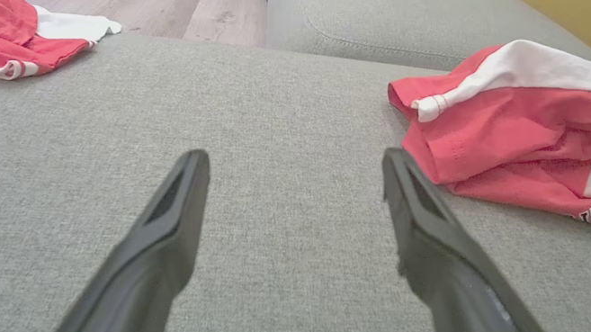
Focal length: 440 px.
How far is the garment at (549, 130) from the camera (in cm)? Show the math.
Actual size ≈ 9.7 cm
Endpoints: (531, 206), (569, 53)
Apparent size = √((569 − 531)² + (206 − 53)²) = 158 px
Distance = focal length × actual size ÷ apparent size = 440 × 9.7 ÷ 158 = 27.0 cm
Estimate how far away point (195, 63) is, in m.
0.38
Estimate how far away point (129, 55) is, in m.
0.38
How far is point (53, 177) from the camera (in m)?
0.23
